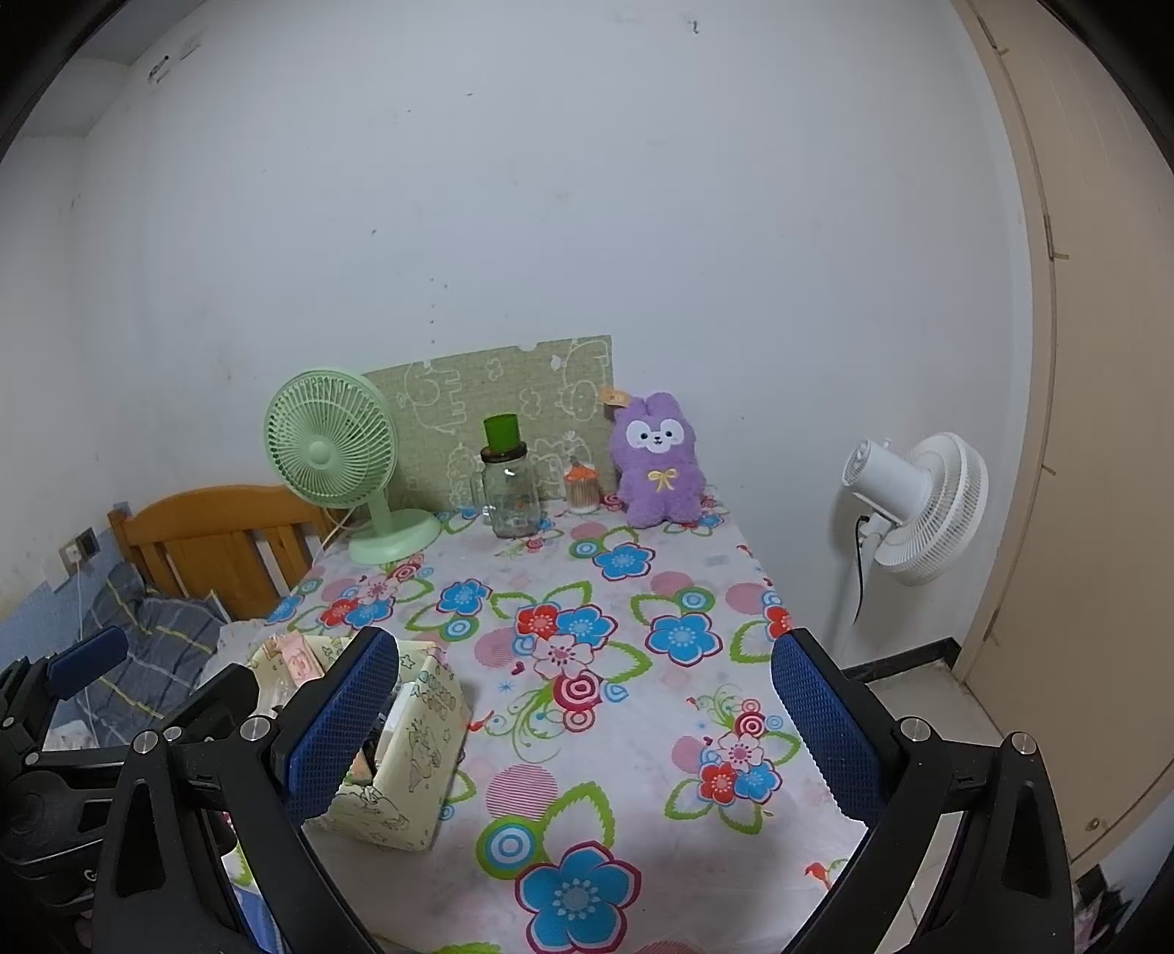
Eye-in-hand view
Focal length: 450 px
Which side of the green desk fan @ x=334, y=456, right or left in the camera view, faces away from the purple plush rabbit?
left

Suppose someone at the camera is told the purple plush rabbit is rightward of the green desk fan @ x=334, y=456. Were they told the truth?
yes

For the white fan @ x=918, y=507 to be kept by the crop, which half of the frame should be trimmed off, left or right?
left

